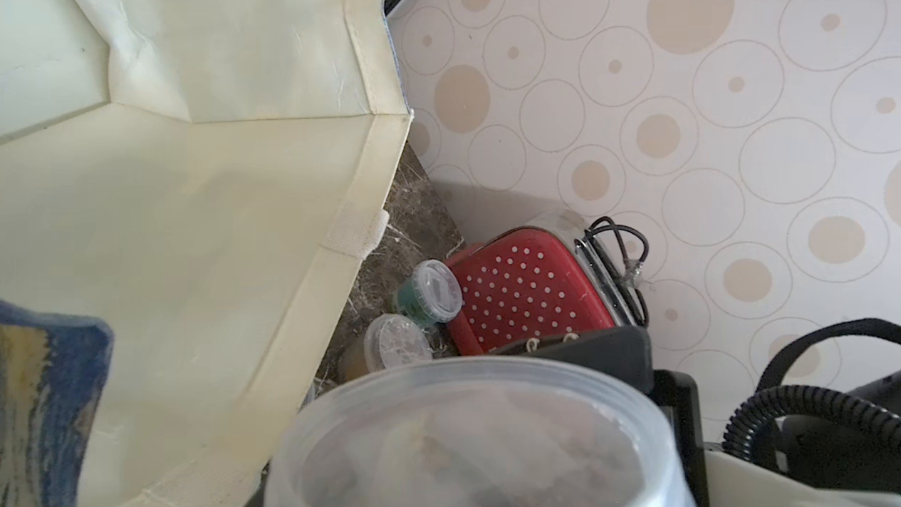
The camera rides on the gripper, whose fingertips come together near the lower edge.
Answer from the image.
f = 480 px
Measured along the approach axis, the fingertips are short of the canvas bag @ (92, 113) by 0.328 m.
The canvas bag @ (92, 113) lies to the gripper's left.
